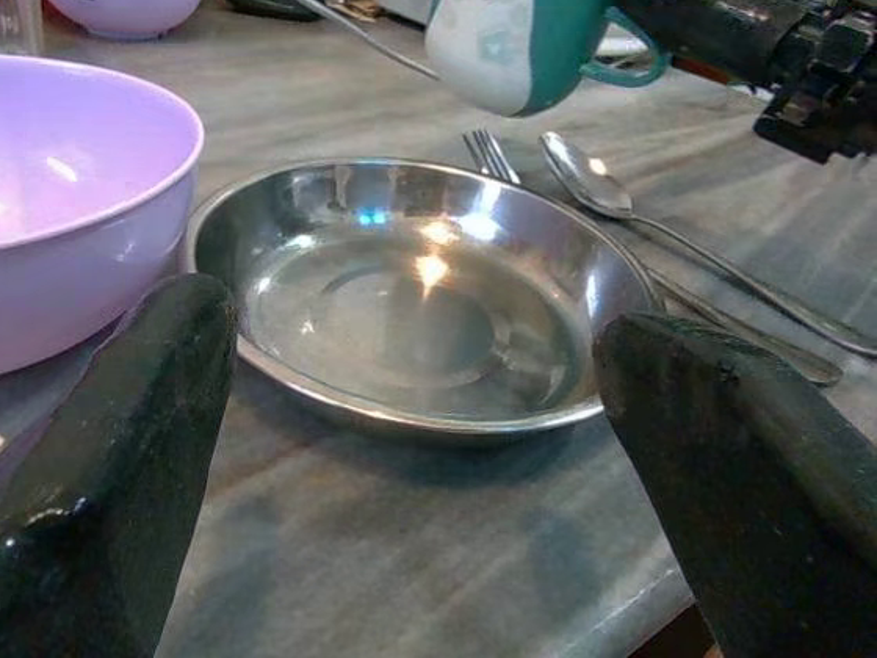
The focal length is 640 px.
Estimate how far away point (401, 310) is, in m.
0.239
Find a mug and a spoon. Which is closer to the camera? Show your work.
Mug: at (523, 8), depth: about 23.8 cm
Spoon: at (586, 179), depth: about 33.9 cm
Comparison: 23.8 < 33.9
Closer to the camera: mug
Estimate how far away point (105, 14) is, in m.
0.467
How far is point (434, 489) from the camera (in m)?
0.177
